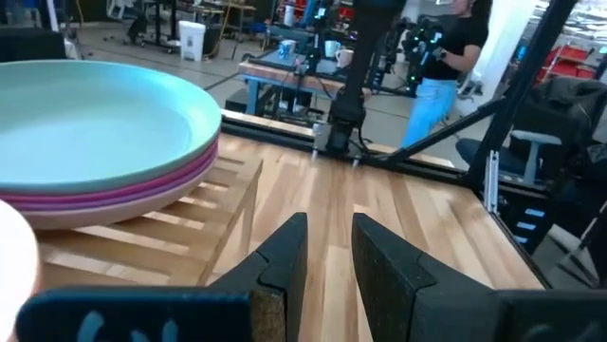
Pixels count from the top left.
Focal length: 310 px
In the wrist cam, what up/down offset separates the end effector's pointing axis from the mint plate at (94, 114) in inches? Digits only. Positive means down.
-0.4
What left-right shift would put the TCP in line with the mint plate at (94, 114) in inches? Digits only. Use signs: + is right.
-8.3
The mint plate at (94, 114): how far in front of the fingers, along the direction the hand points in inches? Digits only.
7.5
